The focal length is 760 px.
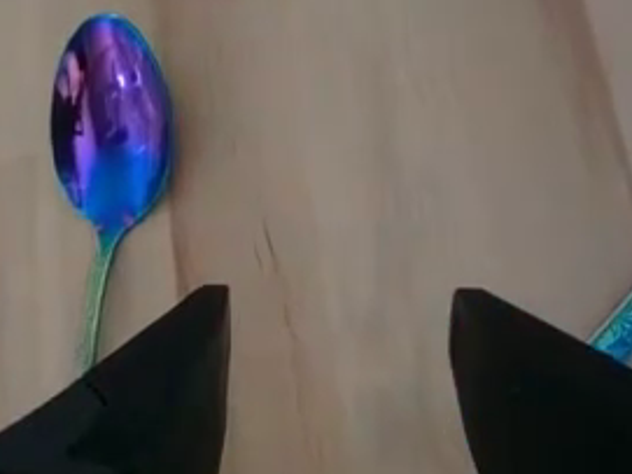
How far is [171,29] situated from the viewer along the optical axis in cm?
25.8

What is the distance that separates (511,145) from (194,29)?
0.114 m

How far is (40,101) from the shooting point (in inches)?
10.27

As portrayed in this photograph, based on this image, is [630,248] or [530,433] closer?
[530,433]

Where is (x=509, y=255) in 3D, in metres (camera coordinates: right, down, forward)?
(0.056, 0.005, 0.224)

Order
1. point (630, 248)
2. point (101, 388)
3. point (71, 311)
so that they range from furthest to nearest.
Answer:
point (71, 311)
point (630, 248)
point (101, 388)

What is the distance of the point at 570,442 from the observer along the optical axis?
0.245ft

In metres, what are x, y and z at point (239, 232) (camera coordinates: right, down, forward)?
(-0.025, -0.002, 0.238)

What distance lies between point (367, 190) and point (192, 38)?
3.24 inches

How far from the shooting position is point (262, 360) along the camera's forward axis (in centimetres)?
22.8

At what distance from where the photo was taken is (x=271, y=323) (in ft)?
0.756

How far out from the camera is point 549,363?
8.2 cm

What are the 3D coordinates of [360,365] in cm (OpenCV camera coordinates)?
(1.3, 3.7, 22.3)

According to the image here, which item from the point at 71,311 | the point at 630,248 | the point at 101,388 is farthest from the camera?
the point at 71,311

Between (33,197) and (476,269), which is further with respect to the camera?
(33,197)

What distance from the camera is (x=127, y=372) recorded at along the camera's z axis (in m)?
0.077

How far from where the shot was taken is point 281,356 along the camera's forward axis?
0.228 m

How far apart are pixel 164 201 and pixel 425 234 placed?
0.084 meters

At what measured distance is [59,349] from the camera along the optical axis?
0.786 ft

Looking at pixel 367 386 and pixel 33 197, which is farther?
pixel 33 197

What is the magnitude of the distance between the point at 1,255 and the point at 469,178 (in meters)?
0.156

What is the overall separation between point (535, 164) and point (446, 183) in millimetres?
27
